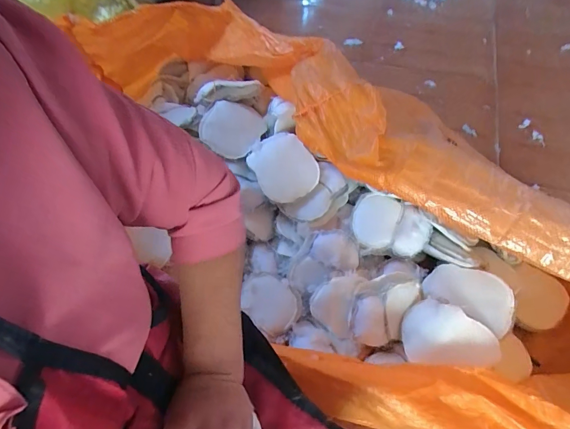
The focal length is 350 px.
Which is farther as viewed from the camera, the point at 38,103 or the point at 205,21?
the point at 205,21

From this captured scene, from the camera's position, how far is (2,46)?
7.33 inches

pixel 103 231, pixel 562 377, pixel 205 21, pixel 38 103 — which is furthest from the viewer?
pixel 205 21

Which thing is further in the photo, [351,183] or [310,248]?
[351,183]

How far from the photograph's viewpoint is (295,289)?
772 millimetres

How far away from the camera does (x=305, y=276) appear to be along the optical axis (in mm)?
778

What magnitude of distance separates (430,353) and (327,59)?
1.927 ft

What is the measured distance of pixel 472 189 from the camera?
391mm

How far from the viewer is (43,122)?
201mm

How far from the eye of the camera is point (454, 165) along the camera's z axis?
0.40 meters

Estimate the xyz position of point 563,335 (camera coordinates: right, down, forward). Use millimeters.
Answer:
(604, 260, 744)

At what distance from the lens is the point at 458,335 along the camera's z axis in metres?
0.67

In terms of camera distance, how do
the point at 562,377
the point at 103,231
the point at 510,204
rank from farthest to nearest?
1. the point at 562,377
2. the point at 510,204
3. the point at 103,231

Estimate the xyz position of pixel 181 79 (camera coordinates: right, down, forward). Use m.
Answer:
(-0.313, -0.407, 1.046)

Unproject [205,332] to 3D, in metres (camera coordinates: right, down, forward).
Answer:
(-0.083, 0.125, 0.368)

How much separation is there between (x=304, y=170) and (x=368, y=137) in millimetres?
375

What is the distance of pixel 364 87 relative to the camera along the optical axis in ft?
1.51

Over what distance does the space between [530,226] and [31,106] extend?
18.28 inches

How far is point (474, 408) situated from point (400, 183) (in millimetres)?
458

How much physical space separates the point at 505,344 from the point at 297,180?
54.0 cm

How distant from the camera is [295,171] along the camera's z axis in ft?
2.66

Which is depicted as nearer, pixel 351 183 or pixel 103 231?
pixel 103 231

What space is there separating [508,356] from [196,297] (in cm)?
63.7
